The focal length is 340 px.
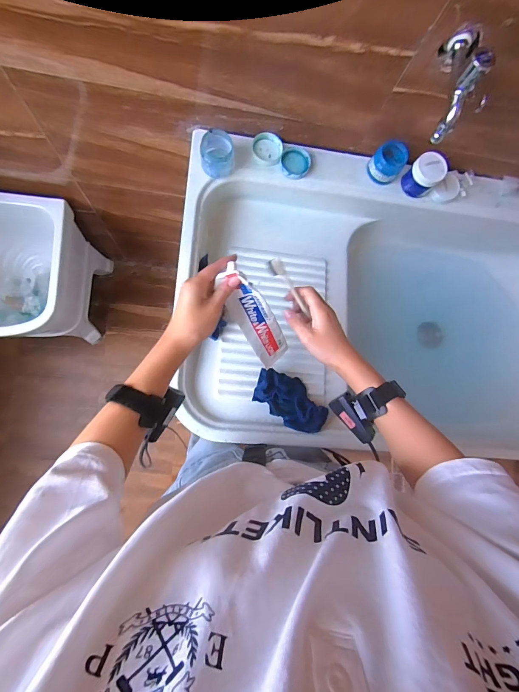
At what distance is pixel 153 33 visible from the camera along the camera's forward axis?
0.469m

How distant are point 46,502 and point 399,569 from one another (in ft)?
0.846

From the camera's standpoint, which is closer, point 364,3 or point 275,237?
point 364,3

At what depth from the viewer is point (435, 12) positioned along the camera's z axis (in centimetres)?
41.6

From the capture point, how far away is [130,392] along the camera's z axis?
1.173 ft

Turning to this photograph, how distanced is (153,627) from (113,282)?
137.0 cm

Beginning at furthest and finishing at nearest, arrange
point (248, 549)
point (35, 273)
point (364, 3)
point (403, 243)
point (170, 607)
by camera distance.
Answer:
point (35, 273), point (403, 243), point (364, 3), point (248, 549), point (170, 607)

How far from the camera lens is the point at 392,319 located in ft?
3.301

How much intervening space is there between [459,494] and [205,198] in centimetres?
58.5

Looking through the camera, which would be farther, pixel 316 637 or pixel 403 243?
pixel 403 243

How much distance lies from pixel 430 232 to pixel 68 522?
919mm

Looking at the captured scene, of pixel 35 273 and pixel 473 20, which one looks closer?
pixel 473 20

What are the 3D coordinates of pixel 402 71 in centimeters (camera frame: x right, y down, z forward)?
(21.0, -40.2, 49.5)

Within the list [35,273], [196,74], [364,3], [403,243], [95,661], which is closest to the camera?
[95,661]

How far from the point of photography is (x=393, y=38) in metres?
0.447

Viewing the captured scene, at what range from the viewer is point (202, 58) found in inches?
19.81

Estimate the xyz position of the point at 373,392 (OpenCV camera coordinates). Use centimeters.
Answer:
(14.0, 5.7, 41.4)

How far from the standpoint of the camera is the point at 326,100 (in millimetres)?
549

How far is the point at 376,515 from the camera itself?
0.853 ft

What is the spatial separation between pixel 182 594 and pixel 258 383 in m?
0.422

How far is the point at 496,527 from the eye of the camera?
26.8 cm

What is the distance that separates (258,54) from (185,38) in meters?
0.103

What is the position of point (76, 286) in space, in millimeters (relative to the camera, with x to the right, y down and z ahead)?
(-577, -188, 1065)
